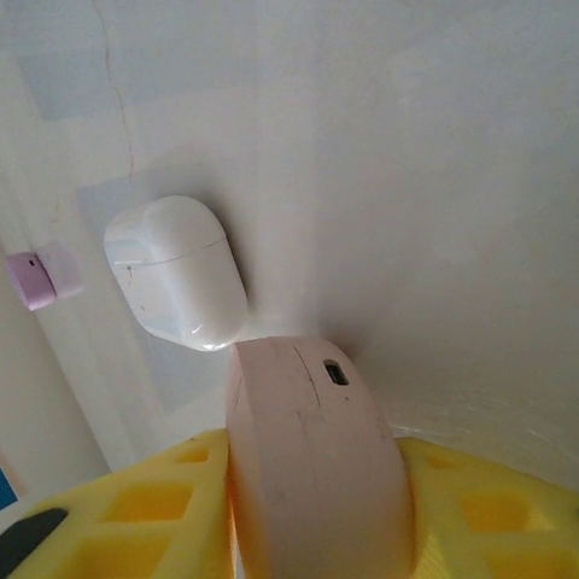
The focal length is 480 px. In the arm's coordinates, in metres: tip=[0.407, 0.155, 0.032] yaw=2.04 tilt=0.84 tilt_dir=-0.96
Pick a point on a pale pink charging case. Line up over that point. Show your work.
Pale pink charging case: pixel (313, 458)
Where the gripper would land: (385, 412)
Offset right in the image: about 0.009 m, ignoring height (the point only appears left of the landing spot because of the viewpoint)
Offset up in the image: about 0.018 m, ignoring height (the point only appears below the landing spot because of the viewpoint)
Image right, in the arm's axes = (cos(yaw), sin(yaw)) = (cos(2.04), sin(2.04)) = (-0.452, 0.892)
Image up, in the arm's axes = (-sin(yaw), cos(yaw)) = (-0.892, -0.452)
Move = offset right * image right + offset up * image up = 0.009 * (-0.452, 0.892) + 0.018 * (-0.892, -0.452) = (-0.020, 0.000) m
Target = tip + move = (0.407, 0.155) + (-0.020, 0.000) = (0.387, 0.155) m
Distance to move = sqrt((-0.020)^2 + 0.000^2) = 0.02000 m
Lined up before moving (within 0.02 m)? 0.02000 >= 0.02, so no
